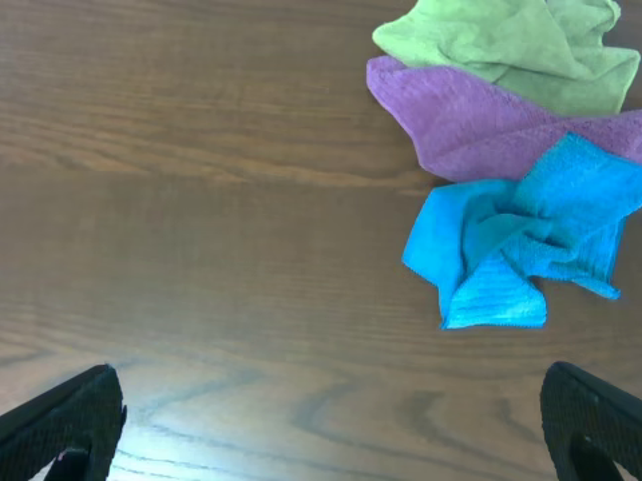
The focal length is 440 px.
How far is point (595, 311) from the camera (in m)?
0.39
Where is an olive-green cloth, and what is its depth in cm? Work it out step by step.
Position in the image: (516, 39)
Edges: (396, 58), (639, 58)
Size in the image = 639 - 396 = 243 px
Real size: about 23.9 cm
Distance = focal length * real size / size in the image = 440 * 23.9 / 243 = 43.3 cm
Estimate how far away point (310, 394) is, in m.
0.38
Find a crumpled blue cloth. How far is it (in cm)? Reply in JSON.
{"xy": [523, 247], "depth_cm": 34.8}
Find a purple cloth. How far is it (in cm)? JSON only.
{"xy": [504, 127], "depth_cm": 38.3}
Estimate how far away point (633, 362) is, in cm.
37.7
